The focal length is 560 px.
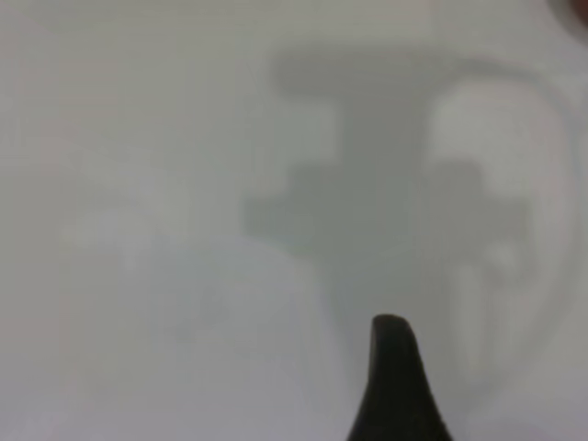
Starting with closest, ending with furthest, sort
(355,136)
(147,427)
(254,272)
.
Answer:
(355,136), (254,272), (147,427)

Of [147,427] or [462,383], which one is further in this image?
[147,427]

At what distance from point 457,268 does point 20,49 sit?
0.287 meters

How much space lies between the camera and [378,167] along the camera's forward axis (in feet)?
1.046

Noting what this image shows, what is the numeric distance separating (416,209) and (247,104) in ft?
0.373

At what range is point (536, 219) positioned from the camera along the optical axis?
0.312 m

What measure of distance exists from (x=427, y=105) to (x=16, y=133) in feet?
0.806

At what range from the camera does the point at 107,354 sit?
367mm

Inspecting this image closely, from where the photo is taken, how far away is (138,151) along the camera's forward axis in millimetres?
338

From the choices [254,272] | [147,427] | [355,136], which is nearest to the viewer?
[355,136]

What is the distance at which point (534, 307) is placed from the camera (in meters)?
0.321

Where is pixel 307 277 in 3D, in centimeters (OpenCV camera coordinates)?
(0.4, 3.0, 33.7)

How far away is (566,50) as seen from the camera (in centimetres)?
29.4

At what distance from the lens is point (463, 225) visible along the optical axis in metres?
0.318

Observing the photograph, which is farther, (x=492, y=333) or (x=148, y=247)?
(x=148, y=247)

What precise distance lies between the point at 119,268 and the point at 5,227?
0.079 meters

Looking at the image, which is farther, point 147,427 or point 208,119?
point 147,427

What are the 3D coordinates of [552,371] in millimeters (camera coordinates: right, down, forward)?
(145, 83, 326)

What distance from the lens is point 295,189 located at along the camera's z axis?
0.328 metres

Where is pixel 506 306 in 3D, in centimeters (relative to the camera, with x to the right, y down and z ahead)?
(11.8, 4.5, 32.3)

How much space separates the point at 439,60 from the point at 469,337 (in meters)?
0.158

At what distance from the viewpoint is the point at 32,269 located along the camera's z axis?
1.193ft

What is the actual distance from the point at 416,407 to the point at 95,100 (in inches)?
11.85
